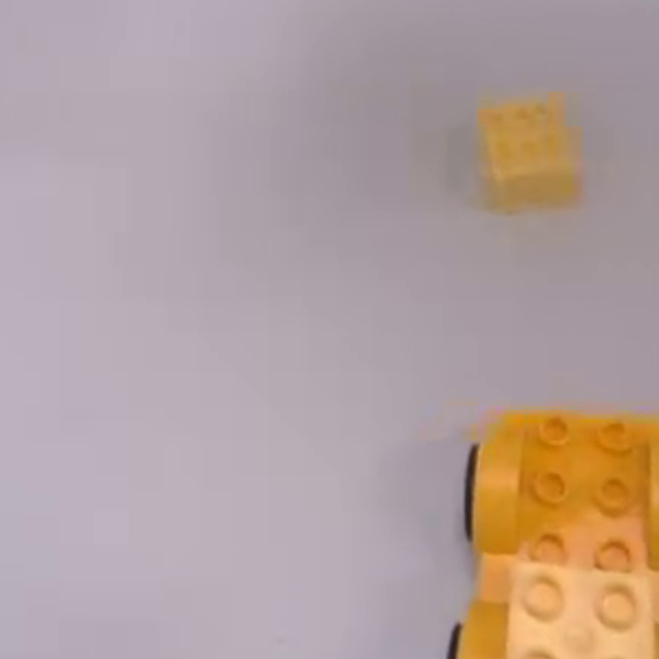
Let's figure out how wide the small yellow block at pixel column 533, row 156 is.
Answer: 3.5 centimetres.
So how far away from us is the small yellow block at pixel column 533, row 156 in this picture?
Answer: 29.3 centimetres.
